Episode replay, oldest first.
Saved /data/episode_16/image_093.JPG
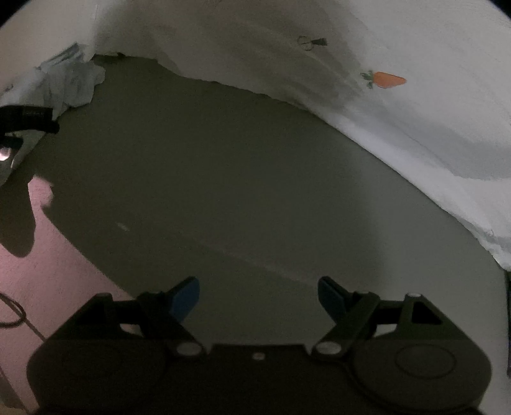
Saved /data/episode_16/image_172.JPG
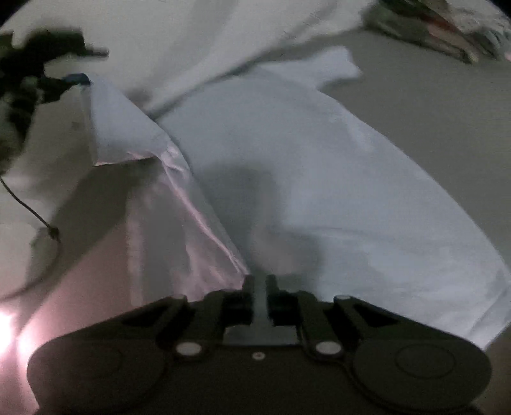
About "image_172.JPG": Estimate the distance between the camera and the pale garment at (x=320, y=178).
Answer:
Somewhere near 24 centimeters.
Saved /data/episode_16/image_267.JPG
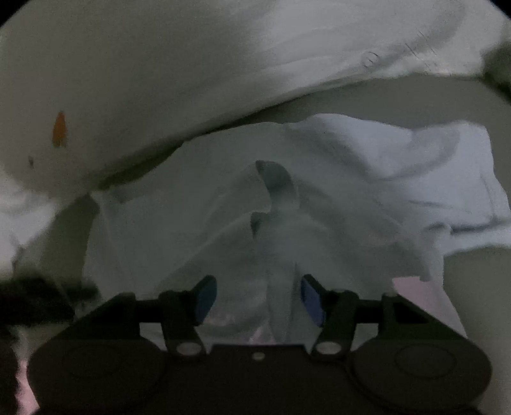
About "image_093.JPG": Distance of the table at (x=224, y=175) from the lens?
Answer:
27 centimeters from the camera.
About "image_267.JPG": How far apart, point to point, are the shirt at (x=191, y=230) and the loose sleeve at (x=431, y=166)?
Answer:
Estimated: 24 centimeters.
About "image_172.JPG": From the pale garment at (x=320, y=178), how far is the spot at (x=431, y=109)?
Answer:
Roughly 20 centimeters in a straight line.
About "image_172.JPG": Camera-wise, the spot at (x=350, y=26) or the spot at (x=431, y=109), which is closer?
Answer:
The spot at (x=431, y=109) is nearer.
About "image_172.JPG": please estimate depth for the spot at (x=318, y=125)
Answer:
About 29 centimeters.
